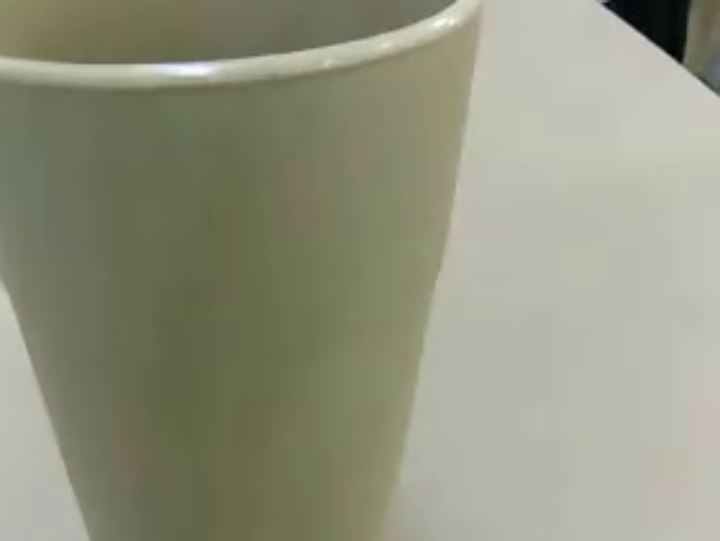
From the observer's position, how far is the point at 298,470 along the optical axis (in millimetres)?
151

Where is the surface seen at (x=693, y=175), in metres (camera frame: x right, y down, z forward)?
(0.161, -0.047, 0.428)

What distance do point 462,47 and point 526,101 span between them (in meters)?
0.373

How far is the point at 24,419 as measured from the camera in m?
0.278

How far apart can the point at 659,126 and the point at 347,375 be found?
374mm

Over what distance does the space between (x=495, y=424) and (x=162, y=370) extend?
16.9 centimetres

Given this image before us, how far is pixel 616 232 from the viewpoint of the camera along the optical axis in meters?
0.380

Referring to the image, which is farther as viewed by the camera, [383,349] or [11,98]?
[383,349]

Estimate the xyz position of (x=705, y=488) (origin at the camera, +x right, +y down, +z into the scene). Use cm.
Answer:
(10.6, 6.3, 26.3)

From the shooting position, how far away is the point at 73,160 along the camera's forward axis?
113 millimetres

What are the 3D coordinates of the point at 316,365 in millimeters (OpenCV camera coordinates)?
(-6, 14, 139)

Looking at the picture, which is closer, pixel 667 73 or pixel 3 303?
pixel 3 303

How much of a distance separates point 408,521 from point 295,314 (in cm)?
13.6

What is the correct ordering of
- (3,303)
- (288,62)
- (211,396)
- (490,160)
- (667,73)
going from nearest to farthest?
1. (288,62)
2. (211,396)
3. (3,303)
4. (490,160)
5. (667,73)

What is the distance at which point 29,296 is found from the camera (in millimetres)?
136

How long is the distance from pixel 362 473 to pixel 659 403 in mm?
164

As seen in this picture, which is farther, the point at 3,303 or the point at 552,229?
the point at 552,229

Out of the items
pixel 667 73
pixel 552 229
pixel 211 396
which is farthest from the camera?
pixel 667 73

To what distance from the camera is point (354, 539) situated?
176 millimetres

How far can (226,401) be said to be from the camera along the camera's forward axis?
0.138m

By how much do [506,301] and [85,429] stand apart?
0.697 ft

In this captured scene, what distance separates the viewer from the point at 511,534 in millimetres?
247

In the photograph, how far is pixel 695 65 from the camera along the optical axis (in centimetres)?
225.5
